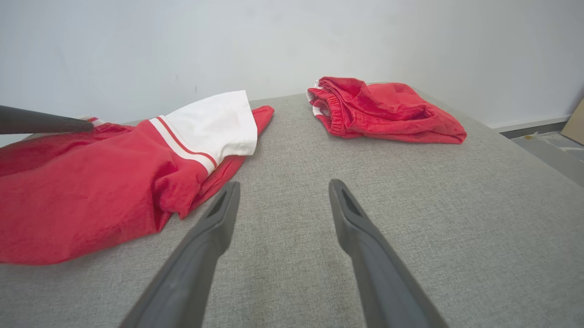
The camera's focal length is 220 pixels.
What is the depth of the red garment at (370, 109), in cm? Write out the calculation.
True span ~ 16.4 cm
Endpoints: (313, 106), (449, 114)
Span in the image = sqrt((449 - 313)**2 + (114 - 106)**2) = 136 px
Distance = focal length * true span / span in the image = 220 * 16.4 / 136 = 26.5 cm
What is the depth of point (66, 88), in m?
0.504
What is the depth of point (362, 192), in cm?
20.2
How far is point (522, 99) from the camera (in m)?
0.664
